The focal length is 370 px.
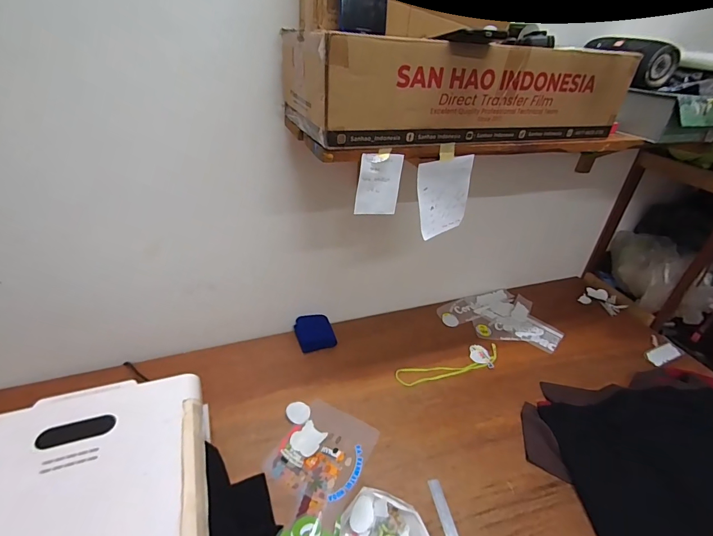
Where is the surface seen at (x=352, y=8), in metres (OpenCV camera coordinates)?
(-0.006, -0.395, 0.567)

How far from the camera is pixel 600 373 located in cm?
110.2

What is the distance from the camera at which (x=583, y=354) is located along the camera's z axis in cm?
116.5

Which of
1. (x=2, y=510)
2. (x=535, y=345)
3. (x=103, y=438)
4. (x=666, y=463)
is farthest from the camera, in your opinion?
(x=535, y=345)

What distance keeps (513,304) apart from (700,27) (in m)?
1.623

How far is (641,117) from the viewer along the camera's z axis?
2.742 ft

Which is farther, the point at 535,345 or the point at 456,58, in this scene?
the point at 535,345

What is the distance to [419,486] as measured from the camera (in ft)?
2.686

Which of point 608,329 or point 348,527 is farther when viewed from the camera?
point 608,329

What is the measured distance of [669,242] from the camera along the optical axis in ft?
4.403

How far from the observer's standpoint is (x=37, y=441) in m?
0.656

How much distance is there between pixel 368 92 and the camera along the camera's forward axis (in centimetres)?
55.9

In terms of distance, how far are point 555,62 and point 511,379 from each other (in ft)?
2.680

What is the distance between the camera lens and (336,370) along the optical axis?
1.076 metres

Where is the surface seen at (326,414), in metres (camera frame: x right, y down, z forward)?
(-0.076, 0.378, 0.962)

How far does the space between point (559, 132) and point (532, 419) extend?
0.704 m

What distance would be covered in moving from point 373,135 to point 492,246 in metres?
0.942

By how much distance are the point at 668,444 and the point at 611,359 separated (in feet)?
0.955

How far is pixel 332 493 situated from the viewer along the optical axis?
790 mm

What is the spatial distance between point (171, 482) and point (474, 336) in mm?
940

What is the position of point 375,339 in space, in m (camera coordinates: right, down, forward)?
(0.059, 0.221, 1.157)

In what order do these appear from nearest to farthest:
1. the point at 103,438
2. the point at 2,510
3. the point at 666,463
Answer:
the point at 2,510 < the point at 103,438 < the point at 666,463
